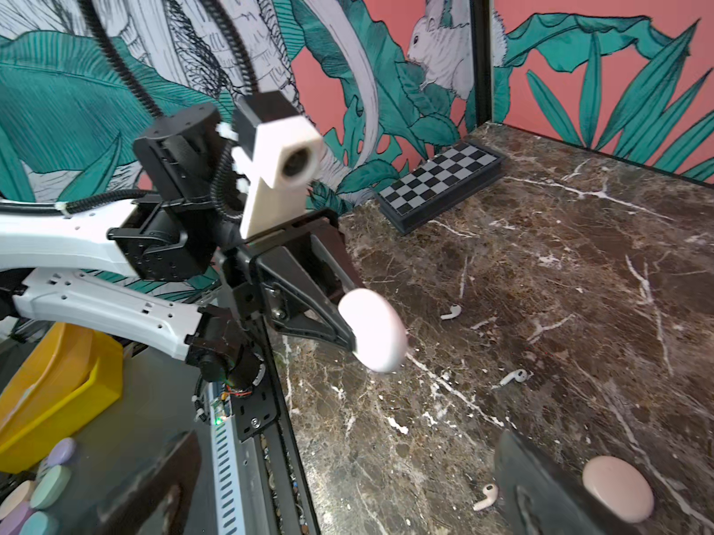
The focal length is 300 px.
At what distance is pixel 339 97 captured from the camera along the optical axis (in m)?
0.66

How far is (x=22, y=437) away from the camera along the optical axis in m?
0.50

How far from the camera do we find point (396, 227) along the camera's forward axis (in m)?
0.65

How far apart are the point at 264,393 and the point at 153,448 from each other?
0.21m

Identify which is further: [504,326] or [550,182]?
[550,182]

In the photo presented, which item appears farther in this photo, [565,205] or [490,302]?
[565,205]

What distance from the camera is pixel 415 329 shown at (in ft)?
1.58

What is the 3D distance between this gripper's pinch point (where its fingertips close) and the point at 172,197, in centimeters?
24.3

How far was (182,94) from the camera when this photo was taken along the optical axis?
1.759 ft

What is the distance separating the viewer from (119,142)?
20.89 inches

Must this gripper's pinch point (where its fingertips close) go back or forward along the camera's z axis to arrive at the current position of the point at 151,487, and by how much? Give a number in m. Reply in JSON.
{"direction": "back", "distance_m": 0.026}

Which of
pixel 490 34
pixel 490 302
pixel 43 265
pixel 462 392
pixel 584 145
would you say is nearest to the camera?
pixel 43 265

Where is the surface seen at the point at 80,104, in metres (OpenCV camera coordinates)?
(-0.457, -0.252, 0.485)

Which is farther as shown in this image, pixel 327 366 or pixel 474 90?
pixel 474 90

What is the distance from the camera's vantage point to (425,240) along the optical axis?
23.59 inches

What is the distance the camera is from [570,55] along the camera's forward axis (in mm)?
591

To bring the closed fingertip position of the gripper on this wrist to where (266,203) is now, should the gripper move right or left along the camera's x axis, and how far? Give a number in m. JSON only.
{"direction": "left", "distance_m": 0.056}

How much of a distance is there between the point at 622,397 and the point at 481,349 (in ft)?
0.49

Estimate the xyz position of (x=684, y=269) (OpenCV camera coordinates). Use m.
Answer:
(0.427, 0.002, 0.410)

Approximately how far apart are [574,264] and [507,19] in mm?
525

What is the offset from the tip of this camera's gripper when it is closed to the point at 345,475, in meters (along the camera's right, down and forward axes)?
(-0.010, 0.197, 0.285)

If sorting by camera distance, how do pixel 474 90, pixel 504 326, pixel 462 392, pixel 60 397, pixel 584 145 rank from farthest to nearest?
1. pixel 474 90
2. pixel 584 145
3. pixel 60 397
4. pixel 504 326
5. pixel 462 392

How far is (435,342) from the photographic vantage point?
45.5 cm

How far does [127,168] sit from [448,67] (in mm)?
728

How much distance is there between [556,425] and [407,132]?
653mm

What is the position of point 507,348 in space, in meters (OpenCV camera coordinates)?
(0.205, 0.105, 0.416)

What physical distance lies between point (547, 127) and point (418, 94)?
0.29 m
